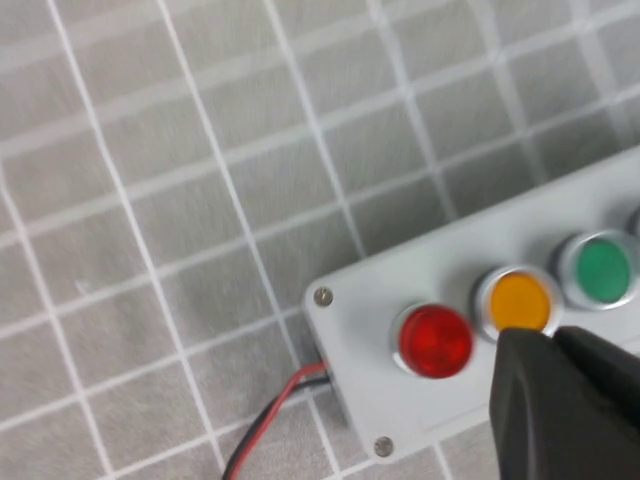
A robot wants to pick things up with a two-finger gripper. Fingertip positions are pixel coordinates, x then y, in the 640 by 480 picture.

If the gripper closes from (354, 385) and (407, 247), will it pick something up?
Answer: No

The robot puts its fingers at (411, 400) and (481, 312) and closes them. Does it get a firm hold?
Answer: Yes

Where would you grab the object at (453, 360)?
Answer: [[400, 400], [453, 277]]

